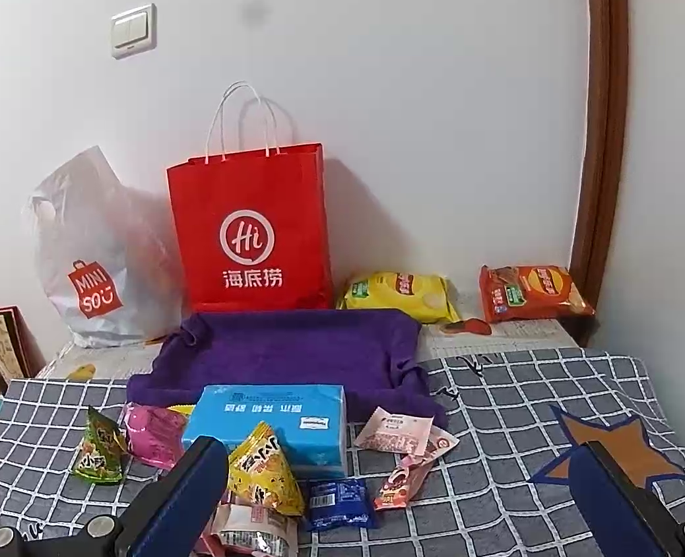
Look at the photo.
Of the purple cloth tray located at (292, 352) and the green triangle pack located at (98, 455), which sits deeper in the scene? the purple cloth tray
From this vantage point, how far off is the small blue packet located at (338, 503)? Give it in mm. 314 mm
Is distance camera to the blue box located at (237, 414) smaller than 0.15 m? no
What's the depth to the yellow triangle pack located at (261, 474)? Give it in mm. 294 mm
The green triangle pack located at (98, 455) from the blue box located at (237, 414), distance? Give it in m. 0.170 m
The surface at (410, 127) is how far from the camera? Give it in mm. 620 mm
